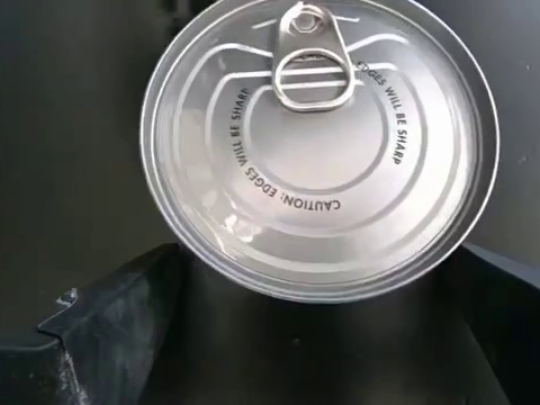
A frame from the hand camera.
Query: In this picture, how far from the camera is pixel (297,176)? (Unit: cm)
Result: 8.8
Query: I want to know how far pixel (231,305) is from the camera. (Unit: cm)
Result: 10.9
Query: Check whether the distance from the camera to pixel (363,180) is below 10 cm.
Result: Yes.
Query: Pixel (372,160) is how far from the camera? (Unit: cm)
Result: 8.7
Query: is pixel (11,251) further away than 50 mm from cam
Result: Yes.
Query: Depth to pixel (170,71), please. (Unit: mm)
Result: 93
